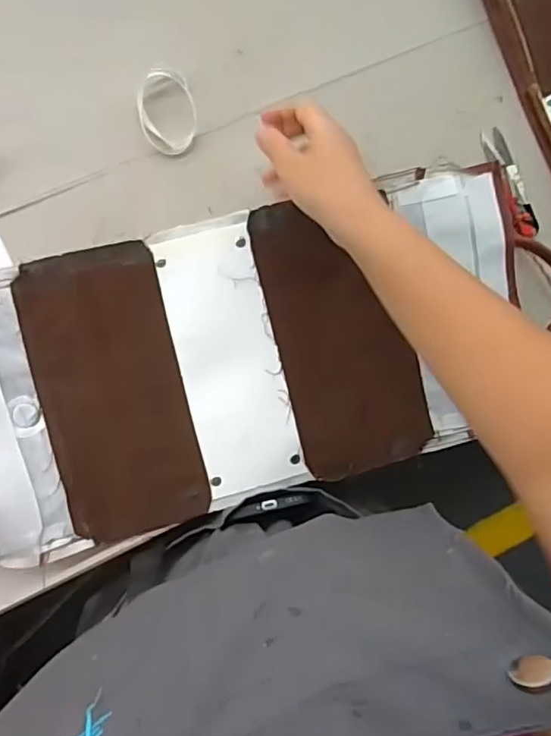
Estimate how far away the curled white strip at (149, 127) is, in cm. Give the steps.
Edge pixels: (160, 69), (174, 158)
Actual size: about 7.8 cm
Apparent size = sqrt((174 - 160)^2 + (158 - 69)^2) = 90 px
Focal length: about 570 px
Depth = focal length * actual size / apparent size = 570 * 7.8 / 90 = 49.4 cm
